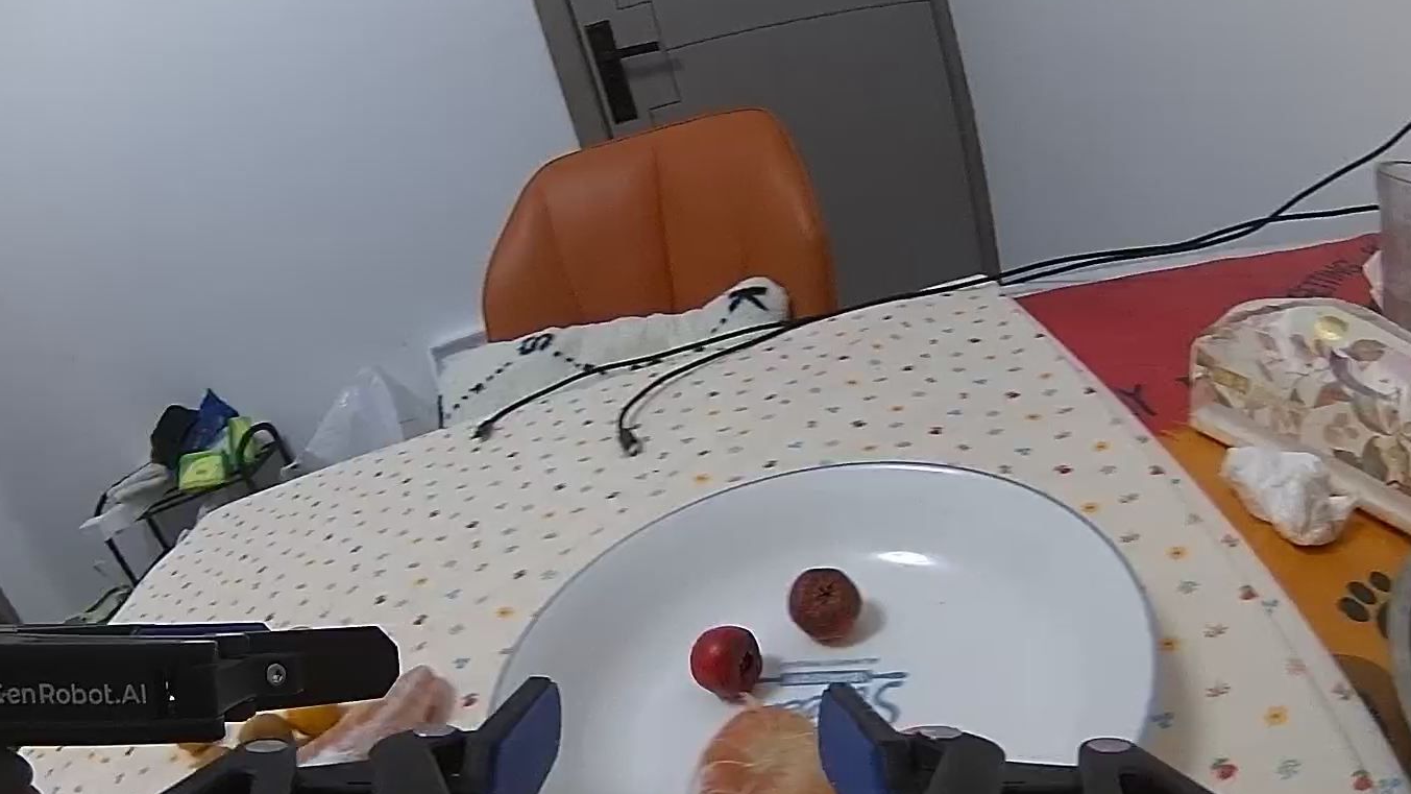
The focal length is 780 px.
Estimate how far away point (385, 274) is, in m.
1.717
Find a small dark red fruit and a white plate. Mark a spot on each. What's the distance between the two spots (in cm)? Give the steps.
Small dark red fruit: pixel (724, 656), depth ≈ 25.8 cm
White plate: pixel (1002, 623), depth ≈ 24.5 cm
Offset in the image plane ≈ 9.4 cm
Depth offset = 25.8 - 24.5 = 1.3 cm
Distance = √(offset in the image plane² + depth offset²) = √(9.4² + 1.3²) = 9.5 cm
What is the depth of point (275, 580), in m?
0.467
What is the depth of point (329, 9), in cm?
137.9
